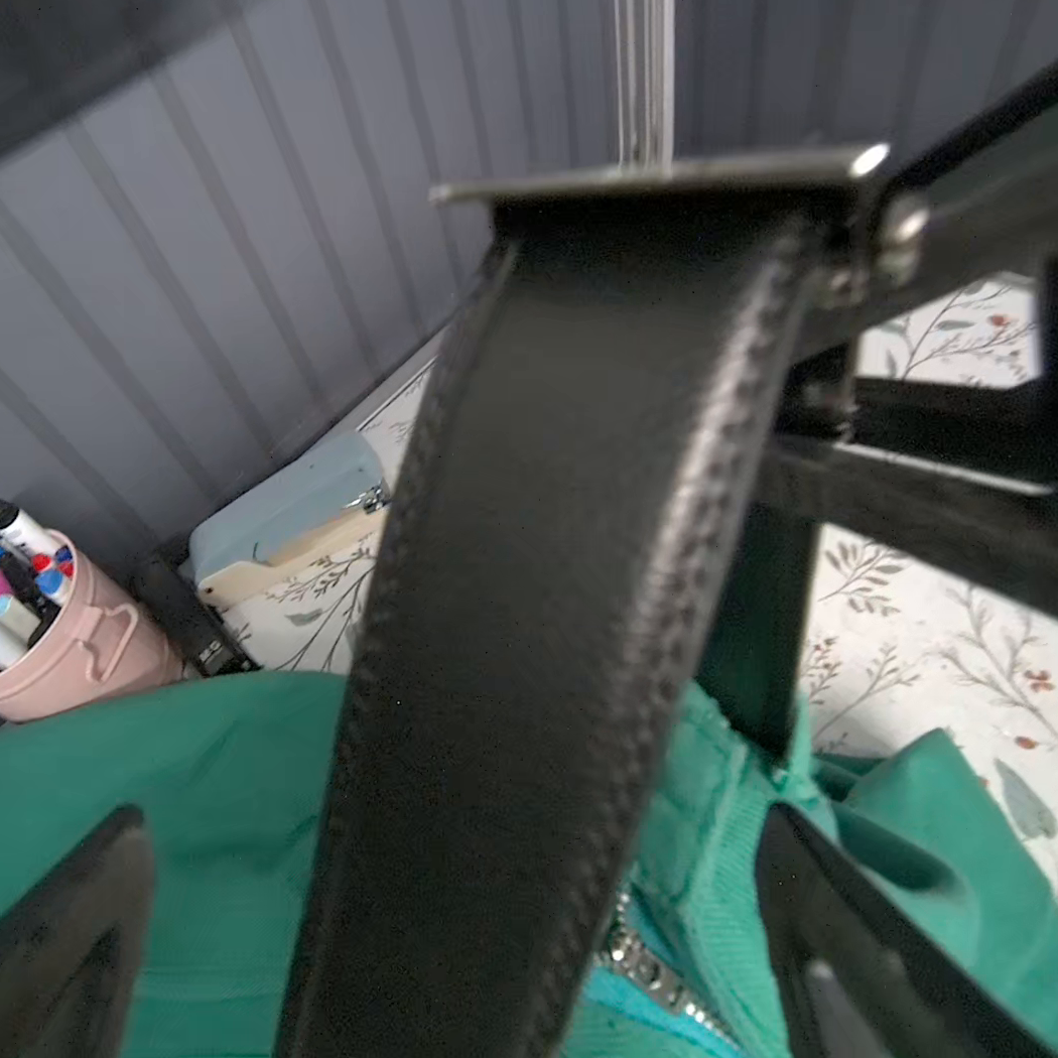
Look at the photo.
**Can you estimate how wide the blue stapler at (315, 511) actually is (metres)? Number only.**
0.065

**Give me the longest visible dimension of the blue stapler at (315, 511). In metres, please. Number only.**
0.146

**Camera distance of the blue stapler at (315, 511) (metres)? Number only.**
0.457

